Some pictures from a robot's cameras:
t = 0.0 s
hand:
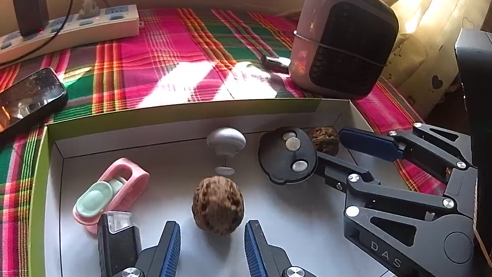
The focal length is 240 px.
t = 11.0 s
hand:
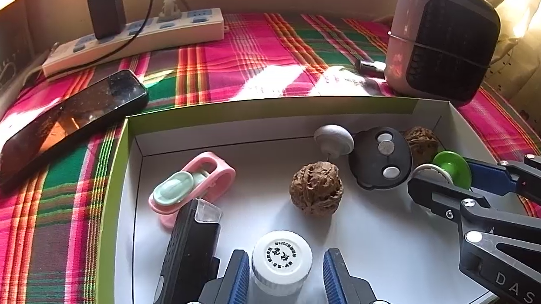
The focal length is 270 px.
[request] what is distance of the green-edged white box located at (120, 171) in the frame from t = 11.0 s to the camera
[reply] 12 centimetres
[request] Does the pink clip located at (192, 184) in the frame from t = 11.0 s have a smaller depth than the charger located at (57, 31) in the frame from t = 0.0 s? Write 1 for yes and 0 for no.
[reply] 1
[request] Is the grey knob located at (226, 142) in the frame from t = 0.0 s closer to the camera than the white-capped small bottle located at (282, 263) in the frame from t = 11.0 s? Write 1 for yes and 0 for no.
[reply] 0
